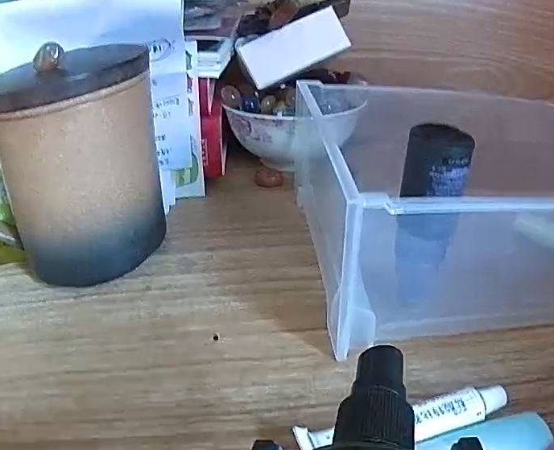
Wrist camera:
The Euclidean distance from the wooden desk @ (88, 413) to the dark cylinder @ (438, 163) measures 0.173 m.
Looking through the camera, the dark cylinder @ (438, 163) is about 0.182 m away.
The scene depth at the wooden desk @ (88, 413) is 0.186 m.
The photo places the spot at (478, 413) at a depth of 0.164 m.
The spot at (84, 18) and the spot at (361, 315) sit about 0.219 m from each other.
